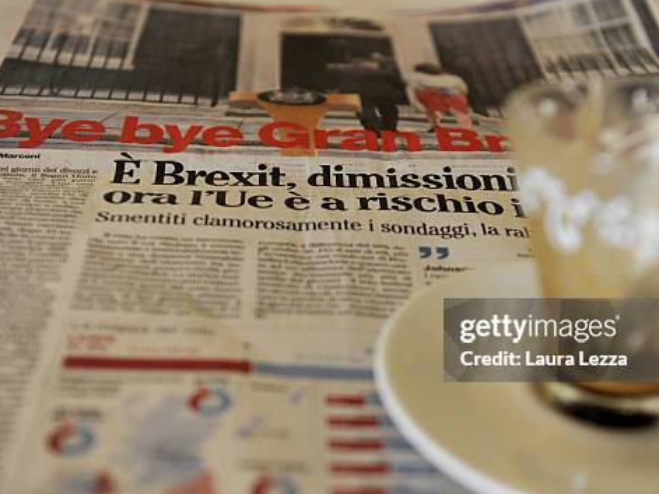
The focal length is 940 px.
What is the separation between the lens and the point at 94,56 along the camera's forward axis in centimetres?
57

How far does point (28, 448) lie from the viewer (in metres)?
0.30

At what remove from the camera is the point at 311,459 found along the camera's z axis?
299 millimetres

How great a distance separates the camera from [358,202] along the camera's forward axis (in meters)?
0.44

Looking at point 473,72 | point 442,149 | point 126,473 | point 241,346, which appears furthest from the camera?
point 473,72

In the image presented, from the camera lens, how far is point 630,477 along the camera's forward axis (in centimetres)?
27

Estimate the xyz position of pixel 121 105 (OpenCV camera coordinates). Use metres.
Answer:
(-0.12, -0.08, 0.53)

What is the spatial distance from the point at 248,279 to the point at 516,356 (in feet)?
0.37

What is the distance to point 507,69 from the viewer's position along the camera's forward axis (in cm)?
59

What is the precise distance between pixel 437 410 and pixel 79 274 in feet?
0.53

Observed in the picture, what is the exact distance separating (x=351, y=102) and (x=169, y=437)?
0.94 feet

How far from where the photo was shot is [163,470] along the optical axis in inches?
11.4

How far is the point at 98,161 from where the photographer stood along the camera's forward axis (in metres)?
0.46

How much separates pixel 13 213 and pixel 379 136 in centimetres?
19

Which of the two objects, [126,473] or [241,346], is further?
[241,346]

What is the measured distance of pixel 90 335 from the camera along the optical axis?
345mm

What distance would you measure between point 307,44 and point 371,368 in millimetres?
324

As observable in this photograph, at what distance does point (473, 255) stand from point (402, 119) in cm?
14

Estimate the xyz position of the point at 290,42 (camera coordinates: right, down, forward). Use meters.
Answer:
(-0.03, -0.13, 0.61)

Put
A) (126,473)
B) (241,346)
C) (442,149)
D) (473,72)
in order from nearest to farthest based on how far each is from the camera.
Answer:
(126,473) → (241,346) → (442,149) → (473,72)

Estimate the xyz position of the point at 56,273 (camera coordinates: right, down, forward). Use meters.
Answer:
(-0.11, 0.01, 0.38)

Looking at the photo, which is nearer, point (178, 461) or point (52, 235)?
point (178, 461)

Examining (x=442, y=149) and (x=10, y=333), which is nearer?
(x=10, y=333)
